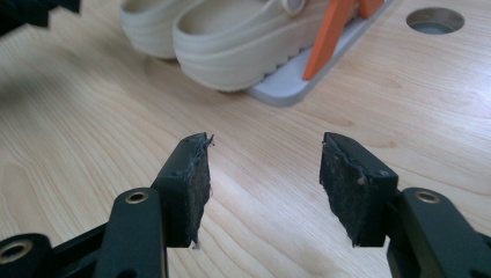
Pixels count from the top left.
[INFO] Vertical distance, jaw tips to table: 0.07m
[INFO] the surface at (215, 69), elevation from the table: 0.04m
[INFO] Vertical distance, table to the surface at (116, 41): 0.00m
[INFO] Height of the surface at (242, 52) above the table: 0.05m
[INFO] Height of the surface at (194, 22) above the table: 0.06m
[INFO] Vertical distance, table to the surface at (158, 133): 0.00m
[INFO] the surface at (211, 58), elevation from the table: 0.05m
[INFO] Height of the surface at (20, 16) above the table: 0.09m
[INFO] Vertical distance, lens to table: 0.17m
